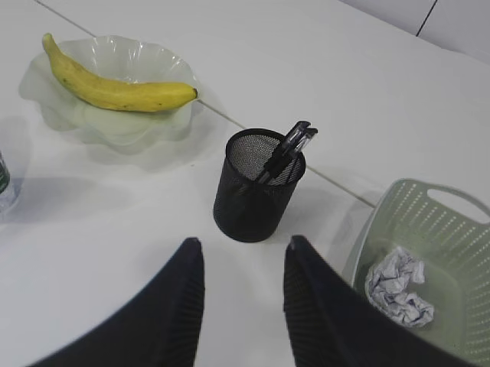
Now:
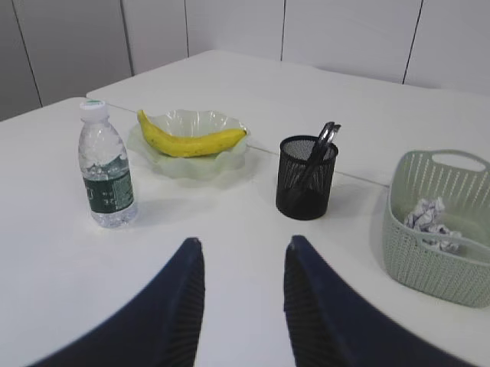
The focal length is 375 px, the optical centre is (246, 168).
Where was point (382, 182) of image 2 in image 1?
[356, 191]
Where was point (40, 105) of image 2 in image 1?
out of view
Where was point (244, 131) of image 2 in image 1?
[194, 90]
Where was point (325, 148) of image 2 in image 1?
[290, 158]
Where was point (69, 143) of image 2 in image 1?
out of view
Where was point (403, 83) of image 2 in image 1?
[417, 36]
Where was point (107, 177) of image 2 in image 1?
out of view
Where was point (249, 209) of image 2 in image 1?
[177, 211]
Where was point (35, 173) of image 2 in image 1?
out of view
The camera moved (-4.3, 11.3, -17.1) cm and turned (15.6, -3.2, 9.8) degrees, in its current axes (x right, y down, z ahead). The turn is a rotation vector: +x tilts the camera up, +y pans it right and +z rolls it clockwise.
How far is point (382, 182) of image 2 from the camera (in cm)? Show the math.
In image 1: (356, 191)
Lens distortion: small
With the camera's turn undone = (356, 191) rotated by (-15.6, 3.2, -9.8) degrees = (397, 276)
Parallax in y = 276 - 182 = 94 px
Pixels from centre = 276 - 168 = 108 px
Depth = (focal length × move down - pixels from centre × move ahead) / parallax = (375 × 11.3 - 108 × (-17.1)) / 94 = (4237.5 - (-1846.8)) / 94 = 6084.3 / 94 = 64.7 cm
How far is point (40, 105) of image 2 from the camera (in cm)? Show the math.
In image 1: out of view, so can't triangulate
Depth by eye ≈ 145.8 cm
